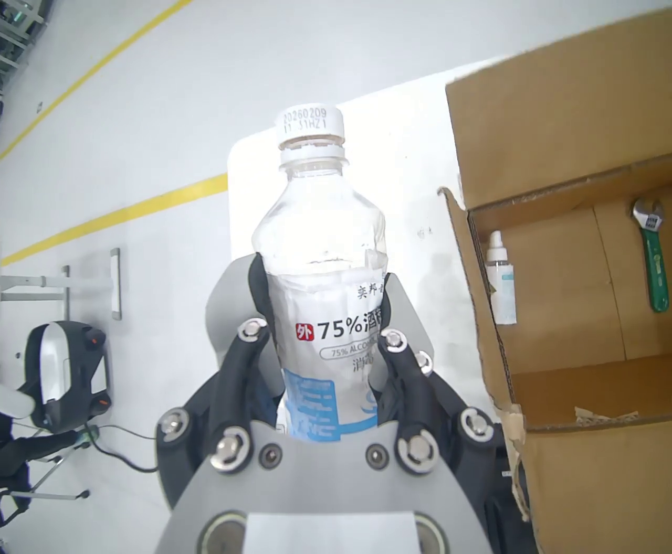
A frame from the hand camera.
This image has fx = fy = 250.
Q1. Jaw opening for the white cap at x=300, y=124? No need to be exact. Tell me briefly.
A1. About 3cm across.

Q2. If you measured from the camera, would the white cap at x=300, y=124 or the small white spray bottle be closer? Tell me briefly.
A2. The white cap, it seems.

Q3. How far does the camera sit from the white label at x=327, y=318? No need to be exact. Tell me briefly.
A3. About 11cm from the camera.

